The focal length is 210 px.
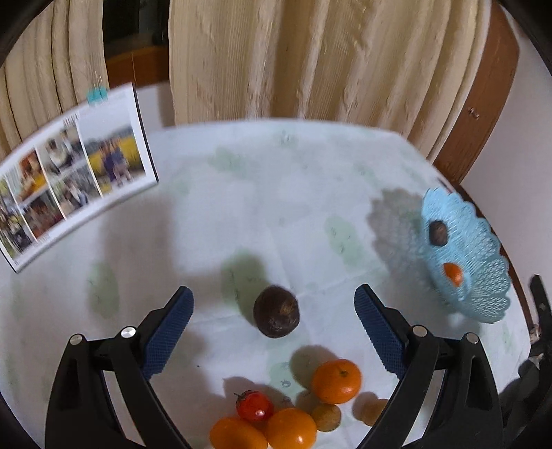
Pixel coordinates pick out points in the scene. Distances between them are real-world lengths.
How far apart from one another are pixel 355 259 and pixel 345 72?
1.852 feet

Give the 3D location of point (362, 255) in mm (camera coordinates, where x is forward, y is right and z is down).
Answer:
(226, 101, 32)

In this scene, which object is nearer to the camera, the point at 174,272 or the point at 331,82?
the point at 174,272

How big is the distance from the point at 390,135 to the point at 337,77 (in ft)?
0.786

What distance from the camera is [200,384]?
5.06 inches

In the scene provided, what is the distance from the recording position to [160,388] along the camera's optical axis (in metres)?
0.118

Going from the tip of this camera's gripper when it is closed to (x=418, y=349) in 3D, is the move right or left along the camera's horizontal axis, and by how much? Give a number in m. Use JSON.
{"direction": "right", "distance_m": 0.052}

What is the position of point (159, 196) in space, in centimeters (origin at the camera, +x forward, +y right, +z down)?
(24.2, -14.7, -4.0)

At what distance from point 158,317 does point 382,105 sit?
0.871m

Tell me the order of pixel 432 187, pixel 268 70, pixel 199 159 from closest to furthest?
1. pixel 199 159
2. pixel 432 187
3. pixel 268 70

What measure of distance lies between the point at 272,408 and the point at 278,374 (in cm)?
3.2

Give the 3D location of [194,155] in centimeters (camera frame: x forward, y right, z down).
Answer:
(30.0, -12.2, -11.2)

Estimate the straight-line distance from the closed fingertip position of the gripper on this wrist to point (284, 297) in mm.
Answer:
39

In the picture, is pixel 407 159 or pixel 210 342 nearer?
pixel 210 342

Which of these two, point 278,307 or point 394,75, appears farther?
point 394,75

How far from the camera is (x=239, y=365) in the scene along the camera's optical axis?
0.145 meters

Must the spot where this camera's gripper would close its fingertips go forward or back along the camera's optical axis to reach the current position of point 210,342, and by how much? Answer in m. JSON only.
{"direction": "forward", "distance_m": 0.023}

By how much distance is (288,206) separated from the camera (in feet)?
0.843

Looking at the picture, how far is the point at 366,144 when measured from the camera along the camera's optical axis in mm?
399

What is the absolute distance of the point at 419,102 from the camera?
23.13 inches

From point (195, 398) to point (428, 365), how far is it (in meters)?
0.164

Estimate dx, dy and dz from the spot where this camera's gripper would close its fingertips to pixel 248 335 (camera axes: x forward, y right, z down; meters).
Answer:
(0.032, -0.021, 0.056)

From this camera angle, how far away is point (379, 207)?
0.926 ft

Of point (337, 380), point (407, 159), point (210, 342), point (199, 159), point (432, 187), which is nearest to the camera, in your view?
point (337, 380)

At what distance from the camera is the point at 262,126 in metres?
0.347

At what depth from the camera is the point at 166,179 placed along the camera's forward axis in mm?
262

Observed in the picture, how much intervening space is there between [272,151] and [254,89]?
0.236 metres
